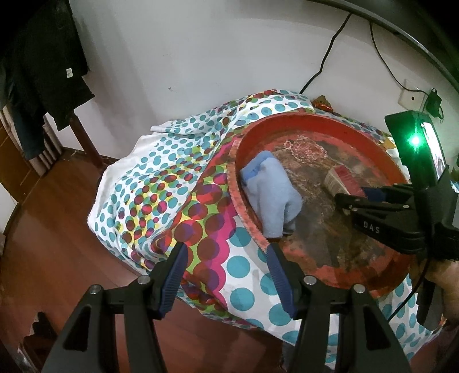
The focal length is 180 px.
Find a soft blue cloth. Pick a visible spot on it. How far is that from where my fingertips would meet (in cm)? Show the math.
Where the fingertips would meet: at (226, 243), depth: about 13.1 cm
Soft blue cloth: at (272, 195), depth: about 16.8 cm
Ahead = object depth - fingertip depth = 16.8 - 13.1 = 3.7 cm
Right of the fingertips: about 4.5 cm
Down from the fingertips: about -3.7 cm
Distance = sqrt(ahead^2 + right^2 + down^2) = sqrt(3.7^2 + 4.5^2 + (-3.7)^2) = 6.9 cm
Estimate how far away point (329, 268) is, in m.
0.164
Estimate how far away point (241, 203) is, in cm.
17.5
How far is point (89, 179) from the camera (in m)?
1.153
